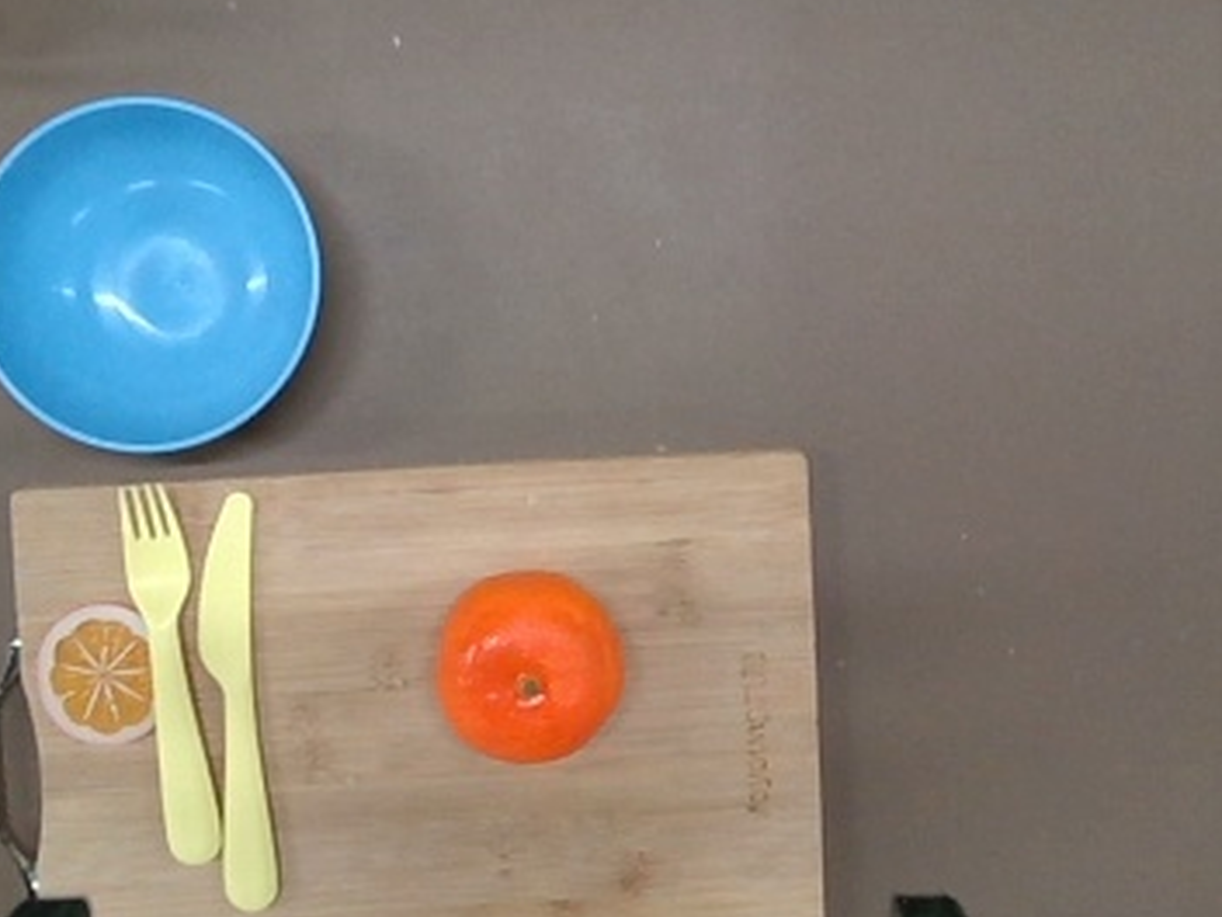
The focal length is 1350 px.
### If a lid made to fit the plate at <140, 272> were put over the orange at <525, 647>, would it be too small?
no

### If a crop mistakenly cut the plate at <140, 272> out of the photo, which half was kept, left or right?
right

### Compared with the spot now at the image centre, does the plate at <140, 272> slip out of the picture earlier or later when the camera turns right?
earlier

